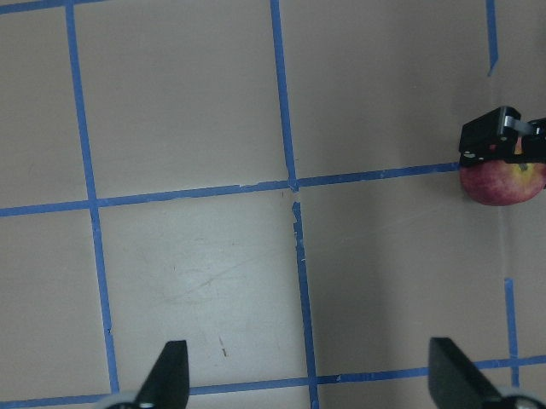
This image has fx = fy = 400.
Q: The apple: nearer than 0.2 m to the end effector's fingertips? (yes/no)
A: no
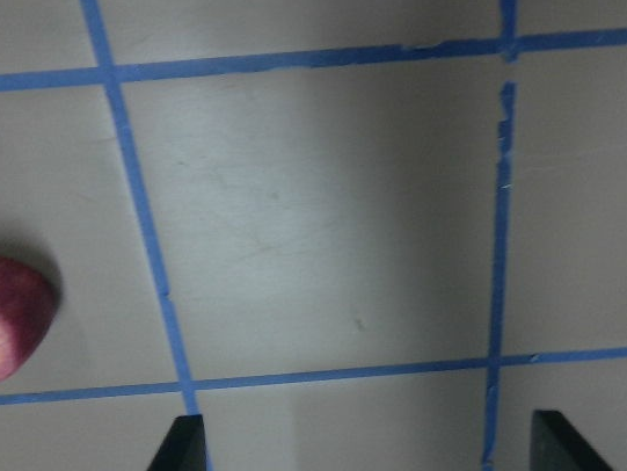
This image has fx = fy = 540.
Q: The apple: nearer than 0.6 m to the end effector's fingertips? (yes/no)
A: yes
